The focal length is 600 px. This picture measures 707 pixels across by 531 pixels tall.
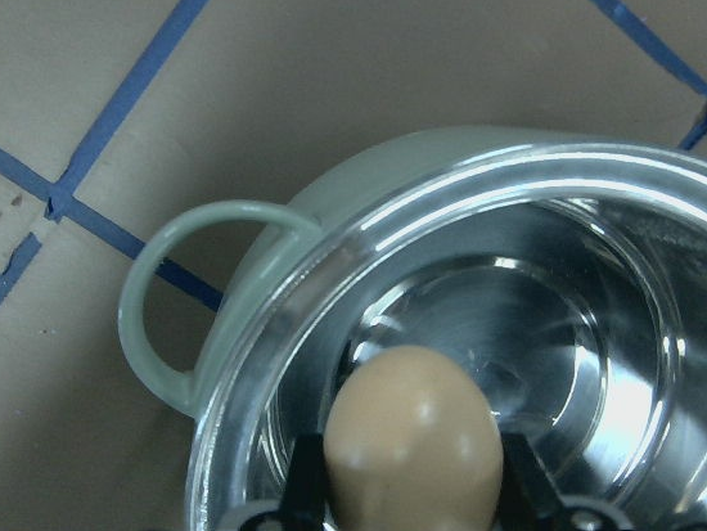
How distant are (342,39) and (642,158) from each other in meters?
0.16

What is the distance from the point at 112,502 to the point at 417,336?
186 mm

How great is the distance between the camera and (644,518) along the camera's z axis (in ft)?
0.89

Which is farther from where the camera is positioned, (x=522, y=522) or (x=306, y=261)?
(x=306, y=261)

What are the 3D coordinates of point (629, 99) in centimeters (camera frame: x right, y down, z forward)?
(14.4, -8.6, 30.7)

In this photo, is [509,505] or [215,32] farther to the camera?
[215,32]

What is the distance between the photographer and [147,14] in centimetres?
27.2

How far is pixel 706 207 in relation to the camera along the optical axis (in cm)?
19.1

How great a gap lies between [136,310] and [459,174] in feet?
0.34

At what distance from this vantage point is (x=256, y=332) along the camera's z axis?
173 millimetres

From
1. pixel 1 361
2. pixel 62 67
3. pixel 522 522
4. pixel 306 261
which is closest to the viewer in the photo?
pixel 522 522

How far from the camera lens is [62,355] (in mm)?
298

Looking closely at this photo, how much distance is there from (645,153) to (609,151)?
0.01m

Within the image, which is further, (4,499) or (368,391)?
(4,499)

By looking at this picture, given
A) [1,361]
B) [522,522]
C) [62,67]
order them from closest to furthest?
[522,522]
[62,67]
[1,361]

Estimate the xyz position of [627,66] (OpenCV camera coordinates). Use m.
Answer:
(0.142, -0.103, 0.304)

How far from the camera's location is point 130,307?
178 millimetres

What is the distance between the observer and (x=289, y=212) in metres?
0.18

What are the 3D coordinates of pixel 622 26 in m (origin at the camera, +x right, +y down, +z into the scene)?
(0.137, -0.122, 0.300)

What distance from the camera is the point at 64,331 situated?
296 mm

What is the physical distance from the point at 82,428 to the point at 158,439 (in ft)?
0.12

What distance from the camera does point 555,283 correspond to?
0.907ft

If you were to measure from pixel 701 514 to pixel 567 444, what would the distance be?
0.06 m
